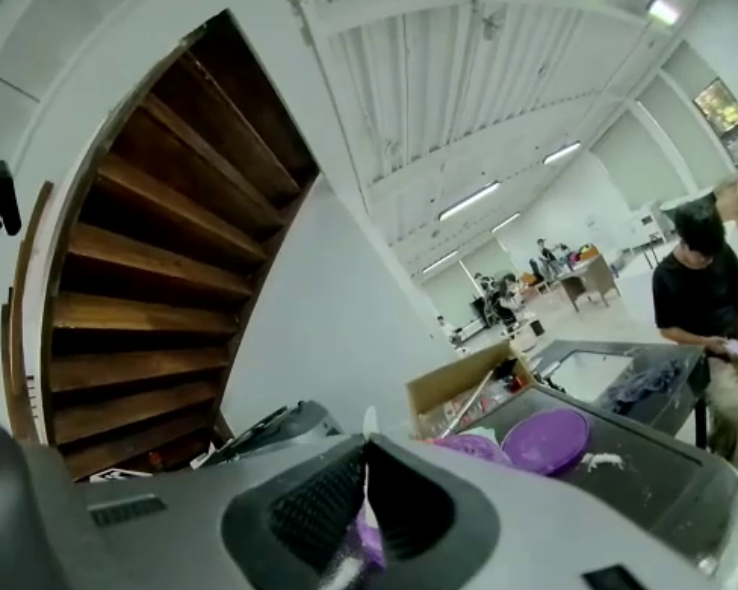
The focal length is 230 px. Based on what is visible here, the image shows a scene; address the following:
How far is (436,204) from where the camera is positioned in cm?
355.4

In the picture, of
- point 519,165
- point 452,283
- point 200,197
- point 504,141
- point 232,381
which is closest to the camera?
point 200,197

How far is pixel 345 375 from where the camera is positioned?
1.469 m

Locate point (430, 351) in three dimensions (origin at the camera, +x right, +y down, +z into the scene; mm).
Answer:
(418, 380, 1487)

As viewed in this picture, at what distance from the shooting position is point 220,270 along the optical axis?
129.2cm

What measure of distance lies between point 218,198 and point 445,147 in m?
2.349

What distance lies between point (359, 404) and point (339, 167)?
1687 mm

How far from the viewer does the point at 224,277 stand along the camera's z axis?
1300 millimetres

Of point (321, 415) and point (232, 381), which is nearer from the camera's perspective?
point (321, 415)

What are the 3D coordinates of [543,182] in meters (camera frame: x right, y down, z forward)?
(3.614, -2.447, 3.935)

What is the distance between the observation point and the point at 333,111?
113.4 centimetres

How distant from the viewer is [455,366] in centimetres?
101.3

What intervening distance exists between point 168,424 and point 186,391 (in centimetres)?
28.6

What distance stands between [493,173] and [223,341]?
435.5 centimetres

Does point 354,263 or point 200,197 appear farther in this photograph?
point 354,263

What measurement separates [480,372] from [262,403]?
1.494 m

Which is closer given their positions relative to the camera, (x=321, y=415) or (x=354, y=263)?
(x=321, y=415)

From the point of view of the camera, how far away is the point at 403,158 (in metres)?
2.192

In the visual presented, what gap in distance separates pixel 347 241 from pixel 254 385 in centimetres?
126.4

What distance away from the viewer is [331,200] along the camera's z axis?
1689mm

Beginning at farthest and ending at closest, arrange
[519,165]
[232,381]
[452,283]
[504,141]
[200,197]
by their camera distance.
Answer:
1. [452,283]
2. [519,165]
3. [504,141]
4. [232,381]
5. [200,197]

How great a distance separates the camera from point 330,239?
1635 millimetres

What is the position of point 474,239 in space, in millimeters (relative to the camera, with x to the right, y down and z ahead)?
(2396, -1300, 4982)
